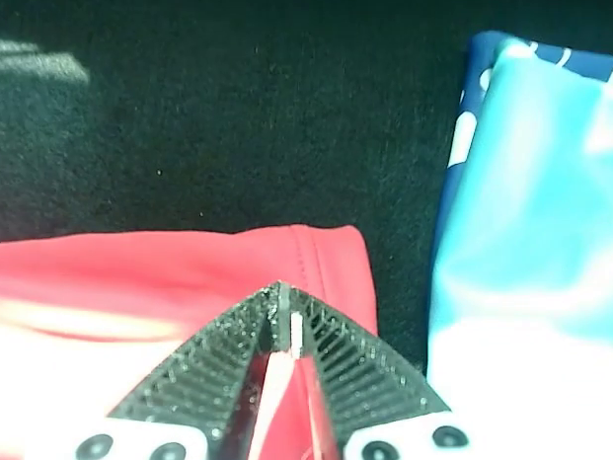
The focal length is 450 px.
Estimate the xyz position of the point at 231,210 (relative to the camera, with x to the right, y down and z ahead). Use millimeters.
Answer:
(-32, -8, 193)

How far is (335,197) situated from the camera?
195 millimetres

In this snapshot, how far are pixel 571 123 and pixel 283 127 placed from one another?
0.11 meters

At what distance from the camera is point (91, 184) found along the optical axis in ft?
0.63

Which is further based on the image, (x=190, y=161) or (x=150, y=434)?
(x=190, y=161)

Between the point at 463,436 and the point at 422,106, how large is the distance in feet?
0.51

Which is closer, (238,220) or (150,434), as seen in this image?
(150,434)

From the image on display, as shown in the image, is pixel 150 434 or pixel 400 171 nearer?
pixel 150 434

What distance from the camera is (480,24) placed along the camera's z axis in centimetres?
20.5

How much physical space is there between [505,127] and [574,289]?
6.5 cm

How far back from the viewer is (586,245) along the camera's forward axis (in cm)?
16.7

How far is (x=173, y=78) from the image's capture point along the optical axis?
0.643 ft

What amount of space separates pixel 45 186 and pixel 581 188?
0.21 m

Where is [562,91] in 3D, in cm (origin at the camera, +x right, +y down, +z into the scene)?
(9.8, -5.3, 17.3)

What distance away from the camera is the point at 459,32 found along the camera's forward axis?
0.668 feet

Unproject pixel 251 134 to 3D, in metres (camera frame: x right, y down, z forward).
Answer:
(-0.024, -0.042, 0.195)

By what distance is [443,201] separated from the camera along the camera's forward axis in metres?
0.19

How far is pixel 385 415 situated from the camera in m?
0.08

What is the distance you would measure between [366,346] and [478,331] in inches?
2.96

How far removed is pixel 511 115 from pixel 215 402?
149mm

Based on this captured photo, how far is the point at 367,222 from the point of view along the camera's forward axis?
19.5cm
